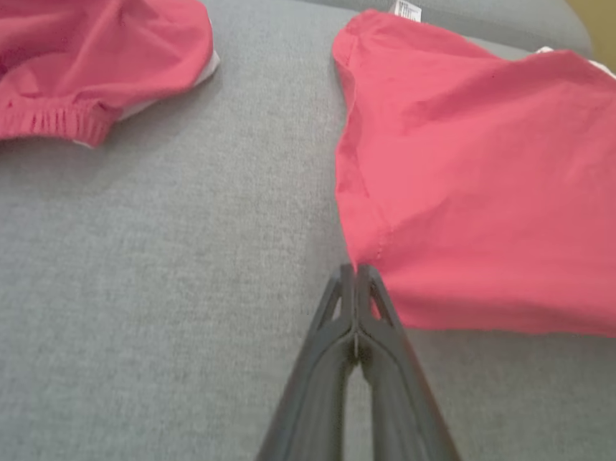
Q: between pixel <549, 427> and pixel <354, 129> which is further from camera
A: pixel <354, 129>
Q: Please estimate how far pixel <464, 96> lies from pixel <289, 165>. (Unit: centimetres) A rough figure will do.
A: 14 centimetres
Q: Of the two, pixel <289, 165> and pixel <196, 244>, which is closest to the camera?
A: pixel <196, 244>
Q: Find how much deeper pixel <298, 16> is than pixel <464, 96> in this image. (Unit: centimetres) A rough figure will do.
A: 9 centimetres
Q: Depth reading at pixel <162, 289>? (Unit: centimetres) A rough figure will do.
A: 17 centimetres
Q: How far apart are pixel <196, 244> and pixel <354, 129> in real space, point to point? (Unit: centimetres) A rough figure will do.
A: 12 centimetres
